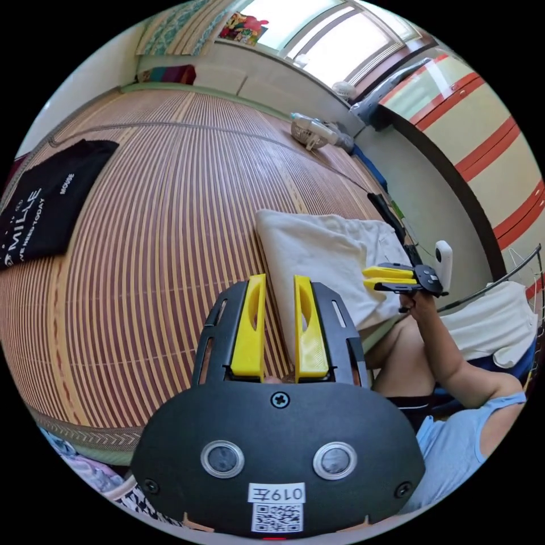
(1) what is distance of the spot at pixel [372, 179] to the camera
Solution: 1.689 meters
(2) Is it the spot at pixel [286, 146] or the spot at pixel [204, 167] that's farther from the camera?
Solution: the spot at pixel [286, 146]
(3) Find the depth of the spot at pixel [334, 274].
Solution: 0.385 meters
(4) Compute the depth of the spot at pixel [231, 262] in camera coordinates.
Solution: 0.297 meters
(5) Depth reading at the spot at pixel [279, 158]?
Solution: 0.593 meters
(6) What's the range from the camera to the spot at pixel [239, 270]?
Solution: 0.298 meters
